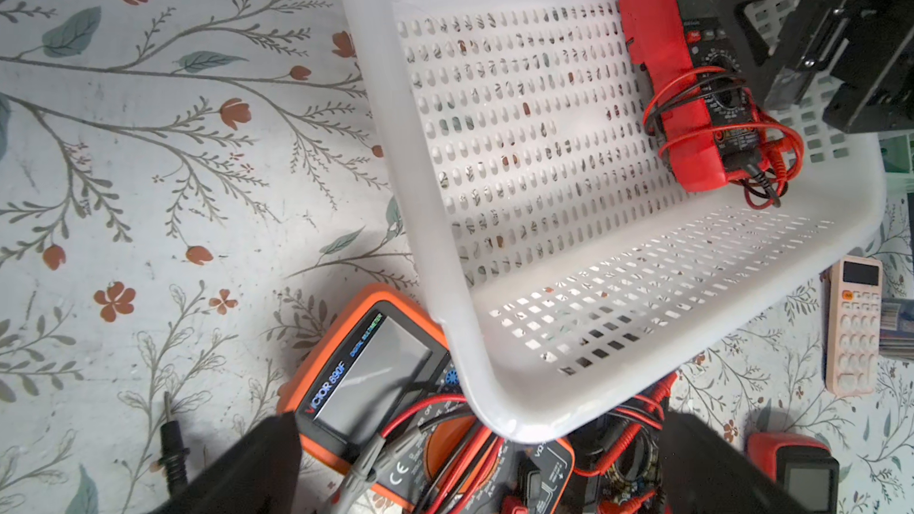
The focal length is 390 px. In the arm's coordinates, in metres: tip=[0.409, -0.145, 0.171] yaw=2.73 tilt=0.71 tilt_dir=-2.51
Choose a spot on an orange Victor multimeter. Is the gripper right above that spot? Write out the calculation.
Orange Victor multimeter: at (376, 378)
Spot straight below the gripper: (385, 348)
Offset right in the picture ≈ -0.004 m
Offset up in the picture ≈ -0.014 m
Picture right, in the arm's axes = (cos(yaw), sin(yaw)) = (cos(2.73), sin(2.73)) = (-0.916, 0.400)
Picture up, in the arm's axes = (-sin(yaw), cos(yaw)) = (-0.400, -0.916)
Move = offset right · picture right + offset up · picture up = -0.004 · (-0.916, 0.400) + (-0.014) · (-0.400, -0.916) = (0.009, 0.011) m
New position = tip + move = (0.409, -0.145) + (0.009, 0.011) = (0.418, -0.134) m
Distance to move = √(0.009² + 0.011²) = 0.014 m
Lined up (within 0.02 m)? 0.014 < 0.02, so yes
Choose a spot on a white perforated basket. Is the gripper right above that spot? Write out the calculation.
White perforated basket: at (521, 401)
Spot straight below the gripper: (385, 348)
Offset right in the picture ≈ 0.044 m
Offset up in the picture ≈ -0.013 m
Picture right, in the arm's axes = (cos(yaw), sin(yaw)) = (cos(2.73), sin(2.73)) = (-0.916, 0.400)
Picture up, in the arm's axes = (-sin(yaw), cos(yaw)) = (-0.400, -0.916)
Move = offset right · picture right + offset up · picture up = 0.044 · (-0.916, 0.400) + (-0.013) · (-0.400, -0.916) = (-0.035, 0.030) m
New position = tip + move = (0.409, -0.145) + (-0.035, 0.030) = (0.374, -0.115) m
Distance to move = √((-0.035)² + 0.030²) = 0.046 m
Lined up (within 0.02 m)? 0.046 ≥ 0.02, so no
